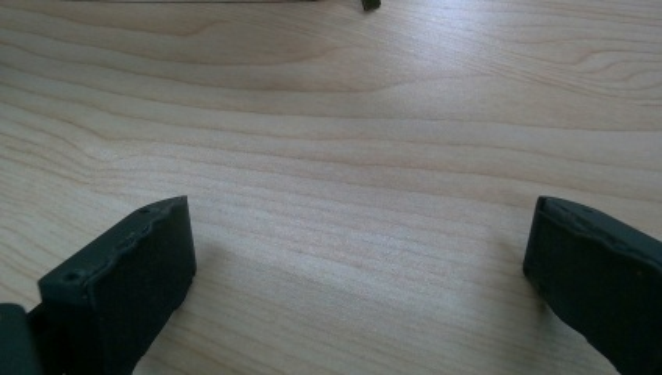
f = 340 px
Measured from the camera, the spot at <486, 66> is 132 mm away.
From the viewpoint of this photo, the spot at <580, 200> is 106 mm away.
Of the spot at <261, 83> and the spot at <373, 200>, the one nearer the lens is the spot at <373, 200>.
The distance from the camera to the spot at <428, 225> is 102 mm.
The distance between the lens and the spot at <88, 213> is 104 mm.
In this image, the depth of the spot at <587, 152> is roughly 114 mm.
